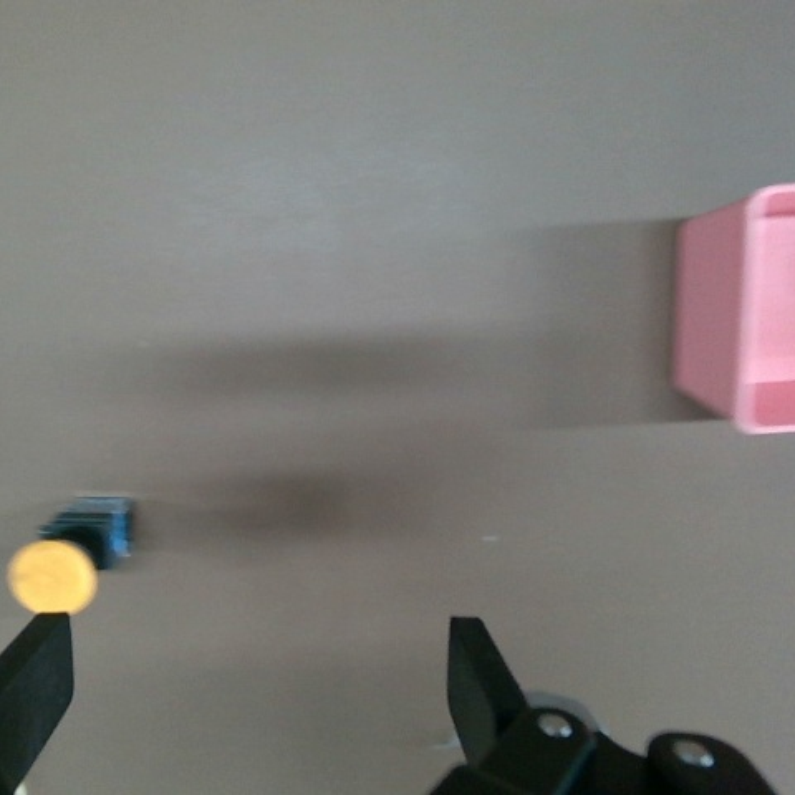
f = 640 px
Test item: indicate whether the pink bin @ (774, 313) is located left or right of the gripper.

Right.

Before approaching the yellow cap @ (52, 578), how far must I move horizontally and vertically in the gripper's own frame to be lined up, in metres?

0.110 m left, 0.041 m down.

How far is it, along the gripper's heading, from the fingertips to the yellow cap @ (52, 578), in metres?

Approximately 0.137 m.

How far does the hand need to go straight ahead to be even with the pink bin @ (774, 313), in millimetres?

Approximately 195 mm.

